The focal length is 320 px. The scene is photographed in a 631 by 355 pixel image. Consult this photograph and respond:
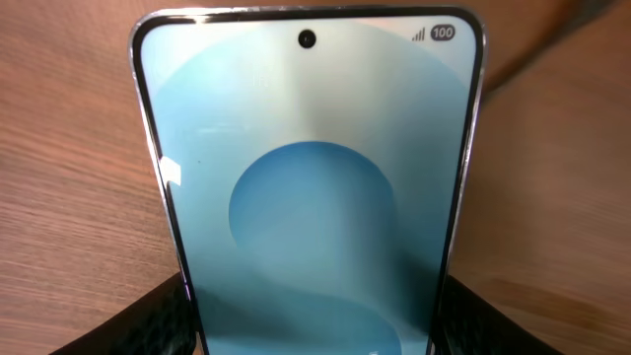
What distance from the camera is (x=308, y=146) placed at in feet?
0.240

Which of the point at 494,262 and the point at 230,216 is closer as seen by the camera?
the point at 230,216

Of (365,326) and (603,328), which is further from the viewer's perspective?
(603,328)

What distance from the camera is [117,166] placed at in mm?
144

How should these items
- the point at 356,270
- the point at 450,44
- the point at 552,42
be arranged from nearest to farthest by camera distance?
1. the point at 450,44
2. the point at 356,270
3. the point at 552,42

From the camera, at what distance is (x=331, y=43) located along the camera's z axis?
66 mm

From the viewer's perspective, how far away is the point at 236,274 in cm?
8.5

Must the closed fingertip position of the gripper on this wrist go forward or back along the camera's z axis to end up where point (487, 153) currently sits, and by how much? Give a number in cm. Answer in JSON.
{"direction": "forward", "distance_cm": 5.8}

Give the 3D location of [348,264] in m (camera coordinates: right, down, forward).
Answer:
(0.009, 0.023, 0.085)

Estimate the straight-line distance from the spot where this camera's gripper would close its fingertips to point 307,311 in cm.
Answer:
0.7

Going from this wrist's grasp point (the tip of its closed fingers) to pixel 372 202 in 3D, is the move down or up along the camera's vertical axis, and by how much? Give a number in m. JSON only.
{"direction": "up", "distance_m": 0.028}

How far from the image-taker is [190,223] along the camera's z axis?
0.258 feet

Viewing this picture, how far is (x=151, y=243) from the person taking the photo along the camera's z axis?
157 mm

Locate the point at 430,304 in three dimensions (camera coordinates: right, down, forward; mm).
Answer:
(32, 35, 88)

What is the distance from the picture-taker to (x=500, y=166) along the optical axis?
156 millimetres

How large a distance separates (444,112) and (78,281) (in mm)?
187

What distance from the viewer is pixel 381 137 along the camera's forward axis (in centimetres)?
7.3

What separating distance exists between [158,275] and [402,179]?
14.2 cm

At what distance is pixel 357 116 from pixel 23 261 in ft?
0.600

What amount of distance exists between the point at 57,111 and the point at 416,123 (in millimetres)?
148

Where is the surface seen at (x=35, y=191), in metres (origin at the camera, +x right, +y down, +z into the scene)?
(-0.129, 0.006, 0.145)

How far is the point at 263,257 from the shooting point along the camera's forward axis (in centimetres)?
8.3

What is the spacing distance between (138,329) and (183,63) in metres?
0.057

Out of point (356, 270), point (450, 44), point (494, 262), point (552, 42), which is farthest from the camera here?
point (494, 262)

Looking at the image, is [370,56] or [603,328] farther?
[603,328]

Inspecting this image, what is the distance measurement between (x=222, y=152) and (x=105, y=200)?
109 mm

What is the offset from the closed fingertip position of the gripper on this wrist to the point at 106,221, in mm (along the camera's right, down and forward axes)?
(-99, -13, 56)
